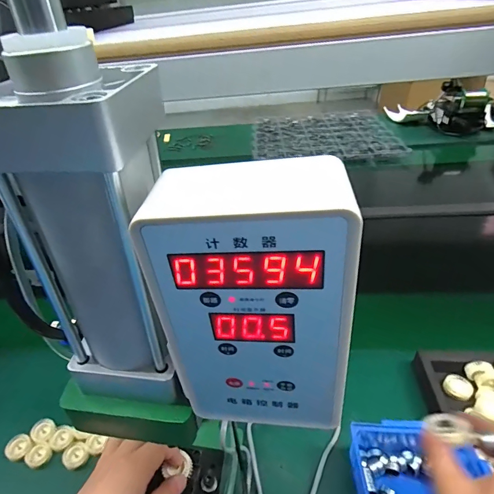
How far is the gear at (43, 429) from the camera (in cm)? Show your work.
Endpoints: (33, 441), (53, 421)
Real size ≈ 4.1 cm
Apparent size = √((53 - 33)² + (441 - 421)²) = 28 px
Focal length ≈ 360 px
Distance = focal length · real size / apparent size = 360 · 4.1 / 28 = 52.7 cm
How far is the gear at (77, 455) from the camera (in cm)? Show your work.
Endpoints: (62, 464), (87, 448)
Real size ≈ 3.9 cm
Apparent size = √((87 - 62)² + (464 - 448)²) = 30 px
Distance = focal length · real size / apparent size = 360 · 3.9 / 30 = 46.8 cm
